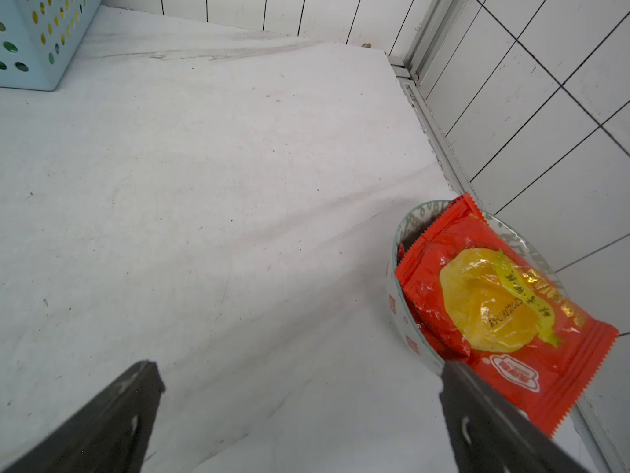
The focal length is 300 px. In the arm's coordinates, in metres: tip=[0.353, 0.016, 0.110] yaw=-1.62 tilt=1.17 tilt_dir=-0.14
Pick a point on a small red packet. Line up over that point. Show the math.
Small red packet: at (495, 317)
Where the gripper would land: (268, 419)
Offset right in the image ≈ 0.124 m
Offset up in the image ≈ 0.044 m
Image right, in the arm's axes = (cos(yaw), sin(yaw)) = (cos(-1.62), sin(-1.62)) = (-0.049, -0.999)
Image up, in the arm's axes = (-sin(yaw), cos(yaw)) = (0.999, -0.049)
Move = offset right · image right + offset up · image up = 0.124 · (-0.049, -0.999) + 0.044 · (0.999, -0.049) = (0.038, -0.126) m
Target = tip + move = (0.353, 0.016) + (0.038, -0.126) = (0.391, -0.110) m
Distance to move = √(0.038² + (-0.126)²) = 0.132 m
Already lined up (within 0.02 m)? 0.132 ≥ 0.02, so no
